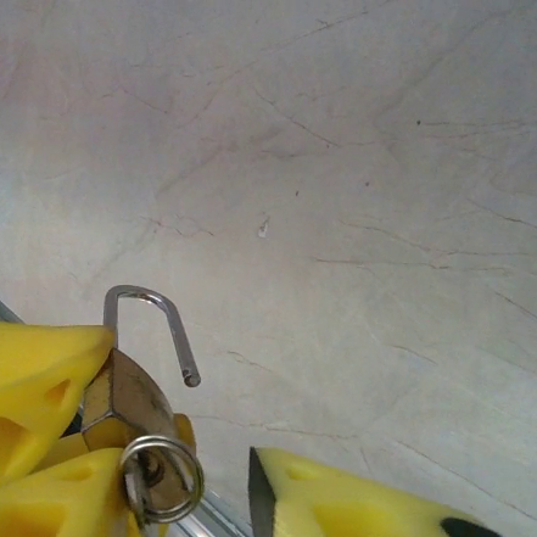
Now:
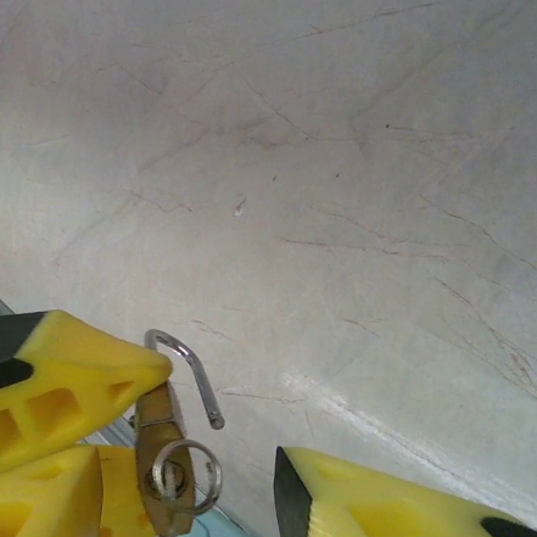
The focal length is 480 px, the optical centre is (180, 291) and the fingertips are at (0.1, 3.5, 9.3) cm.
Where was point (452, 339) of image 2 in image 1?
[527, 364]
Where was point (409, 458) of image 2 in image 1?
[490, 504]
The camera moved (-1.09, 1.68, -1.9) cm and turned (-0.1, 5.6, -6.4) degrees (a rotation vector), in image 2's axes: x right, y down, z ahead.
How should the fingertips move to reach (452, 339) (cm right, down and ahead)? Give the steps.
Match in image 1: (527, 364)
Lens distortion: small
With the camera's turn undone = (527, 364) rotated by (0.1, -5.6, 6.4) degrees = (451, 392)
Shift in y = 392 - 339 = 53 px
Pixels from centre = 392 - 291 = 101 px
Depth = (focal length × move down - pixels from centre × move ahead) / shift = (480 × 1.68 - 101 × (-1.9)) / 53 = (806.4 - (-191.9)) / 53 = 998.3 / 53 = 18.8 cm
Right of the camera = (x - centre x) × depth / focal length = (452 - 180) × 18.8 / 480 = 10.7 cm
Down from the camera = (y - centre y) × depth / focal length = (339 - 291) × 18.8 / 480 = 1.9 cm
From the fingertips = (right, down, depth) - fingertips = (10.7, 1.9, 18.8) - (0.1, 3.5, 9.3) = (10.6, -1.6, 9.5) cm
Is that point where the fingertips would close? no
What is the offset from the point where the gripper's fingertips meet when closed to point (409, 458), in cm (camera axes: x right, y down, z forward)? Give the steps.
Match in image 1: (490, 504)
Lens distortion: small
With the camera's turn undone = (490, 504) rotated by (0.1, -5.6, 6.4) degrees = (404, 521)
Shift in y = 521 - 458 = 63 px
Pixels from centre = 521 - 291 = 230 px
Depth = (focal length × move down - pixels from centre × move ahead) / shift = (480 × 1.68 - 230 × (-1.9)) / 63 = (806.4 - (-437)) / 63 = 1243.4 / 63 = 19.7 cm
Right of the camera = (x - centre x) × depth / focal length = (409 - 180) × 19.7 / 480 = 9.4 cm
Down from the camera = (y - centre y) × depth / focal length = (458 - 291) × 19.7 / 480 = 6.9 cm
From the fingertips = (right, down, depth) - fingertips = (9.4, 6.9, 19.7) - (0.1, 3.5, 9.3) = (9.3, 3.4, 10.4) cm
Is that point where the fingertips would close? no
